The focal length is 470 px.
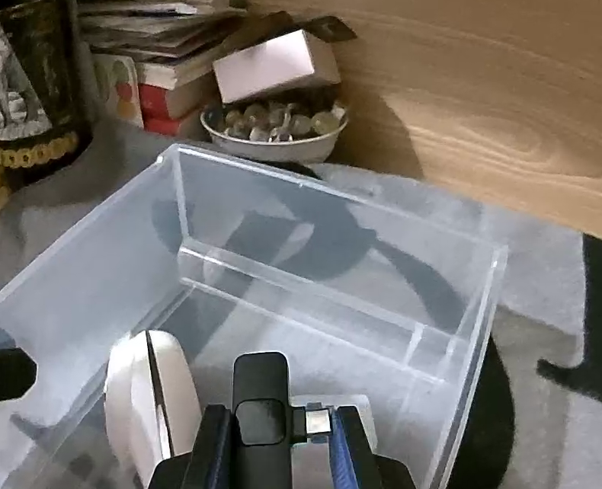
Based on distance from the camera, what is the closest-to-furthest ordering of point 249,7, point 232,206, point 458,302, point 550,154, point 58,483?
point 58,483
point 458,302
point 232,206
point 550,154
point 249,7

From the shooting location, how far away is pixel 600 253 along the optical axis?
0.962 feet

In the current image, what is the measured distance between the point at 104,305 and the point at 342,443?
5.70 inches

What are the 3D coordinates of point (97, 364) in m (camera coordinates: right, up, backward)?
(-0.097, -0.056, -0.205)

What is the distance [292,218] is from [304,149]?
0.115 metres

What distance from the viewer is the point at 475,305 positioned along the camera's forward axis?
190mm

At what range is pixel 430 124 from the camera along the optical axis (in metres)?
0.360

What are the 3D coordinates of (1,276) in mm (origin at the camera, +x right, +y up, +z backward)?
(-189, -15, -254)

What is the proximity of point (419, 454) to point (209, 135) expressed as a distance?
25.1cm

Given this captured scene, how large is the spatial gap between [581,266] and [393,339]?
6.44 inches

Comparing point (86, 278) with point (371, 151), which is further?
point (371, 151)

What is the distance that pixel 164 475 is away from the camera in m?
0.086

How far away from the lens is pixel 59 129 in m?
0.281

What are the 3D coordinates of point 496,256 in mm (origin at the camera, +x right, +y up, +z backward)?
(77, -3, -175)

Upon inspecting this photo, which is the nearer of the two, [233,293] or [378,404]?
[378,404]

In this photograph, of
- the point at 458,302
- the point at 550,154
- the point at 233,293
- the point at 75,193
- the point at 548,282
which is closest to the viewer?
the point at 458,302

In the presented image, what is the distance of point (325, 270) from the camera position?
225 mm

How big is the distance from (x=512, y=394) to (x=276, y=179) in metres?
0.154

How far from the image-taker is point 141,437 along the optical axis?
144 mm

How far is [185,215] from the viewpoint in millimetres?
243

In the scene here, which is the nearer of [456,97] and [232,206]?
[232,206]

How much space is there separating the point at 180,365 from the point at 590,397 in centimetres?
20.8

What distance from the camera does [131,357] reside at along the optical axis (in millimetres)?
164
